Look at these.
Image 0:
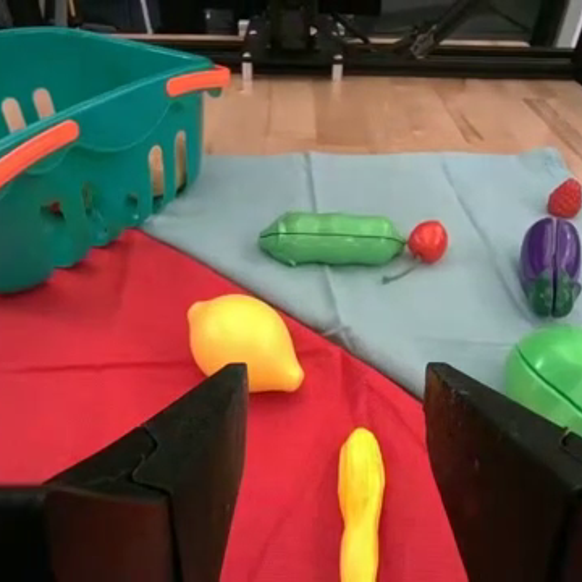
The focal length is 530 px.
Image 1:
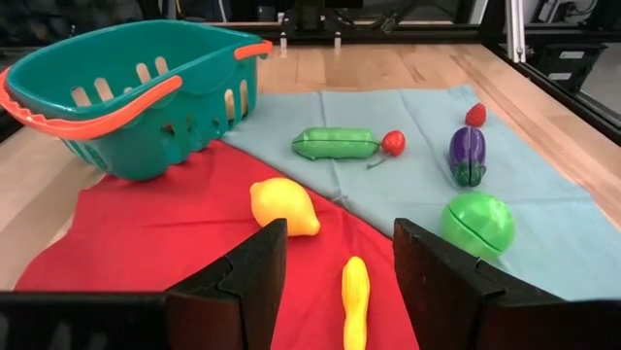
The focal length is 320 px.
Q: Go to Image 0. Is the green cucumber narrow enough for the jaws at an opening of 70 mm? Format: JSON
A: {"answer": true}
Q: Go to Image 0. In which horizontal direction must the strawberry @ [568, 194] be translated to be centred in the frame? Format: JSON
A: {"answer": "left"}
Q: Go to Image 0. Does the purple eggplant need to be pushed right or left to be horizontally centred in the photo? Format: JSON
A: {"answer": "left"}
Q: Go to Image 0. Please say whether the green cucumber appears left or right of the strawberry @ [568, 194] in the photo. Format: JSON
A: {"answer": "left"}
